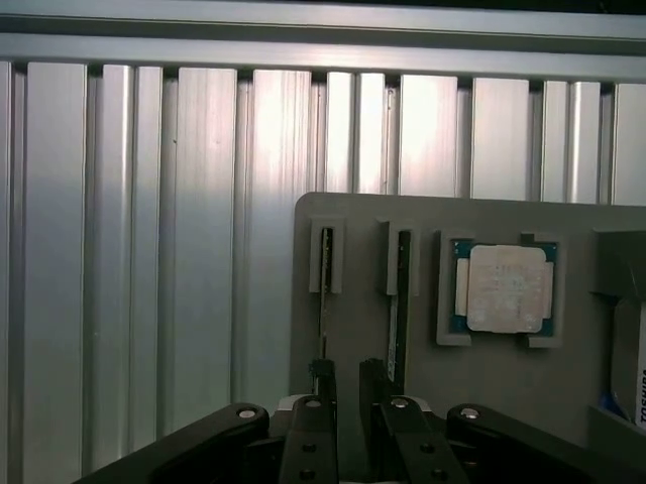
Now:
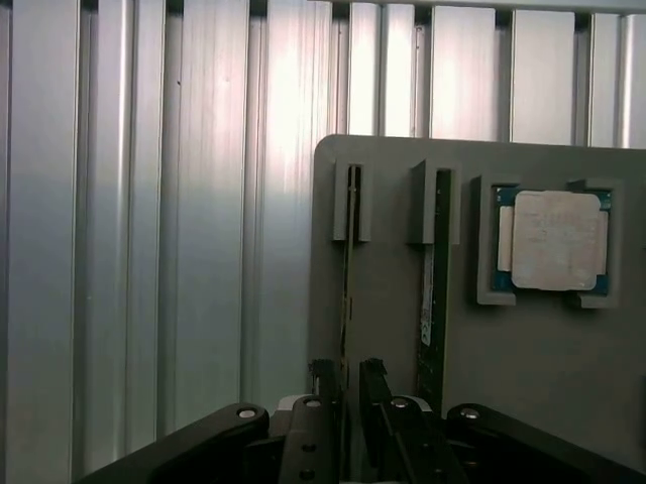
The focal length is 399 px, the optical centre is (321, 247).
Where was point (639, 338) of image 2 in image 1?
[582, 372]
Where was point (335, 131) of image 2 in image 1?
[314, 186]
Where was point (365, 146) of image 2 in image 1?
[339, 203]
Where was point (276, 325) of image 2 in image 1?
[260, 359]
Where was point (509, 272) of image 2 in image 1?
[465, 317]
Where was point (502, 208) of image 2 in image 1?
[459, 260]
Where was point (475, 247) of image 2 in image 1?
[436, 293]
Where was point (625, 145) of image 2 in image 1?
[574, 198]
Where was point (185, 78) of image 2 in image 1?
[180, 138]
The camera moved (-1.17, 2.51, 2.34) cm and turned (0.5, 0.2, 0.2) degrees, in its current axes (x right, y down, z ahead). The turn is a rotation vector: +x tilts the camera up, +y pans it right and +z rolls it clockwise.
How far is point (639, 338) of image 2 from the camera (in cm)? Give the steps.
In image 1: (582, 372)
Lens distortion: small
Corrected for the turn = (582, 372) rotated by (-0.5, -0.2, -0.2) degrees = (581, 375)
Shift in x = 581 - 639 = -58 px
Pixels from centre = 581 - 321 = 260 px
Depth = (focal length * move right - pixels from centre * move ahead) / shift = (399 * (-1.17) - 260 * 2.34) / (-58) = (-466.83 - 608.4) / (-58) = -1075.23 / (-58) = 18.5 cm
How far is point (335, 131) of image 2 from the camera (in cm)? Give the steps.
In image 1: (314, 186)
Lens distortion: small
Corrected for the turn = (314, 186) rotated by (-0.5, -0.2, -0.2) degrees = (312, 190)
Shift in y = 190 - 131 = 59 px
Pixels from centre = 190 - 247 = -57 px
Depth = (focal length * move down - pixels from centre * move ahead) / shift = (399 * 2.51 - (-57) * 2.34) / 59 = (1001.49 - (-133.38)) / 59 = 1134.87 / 59 = 19.2 cm
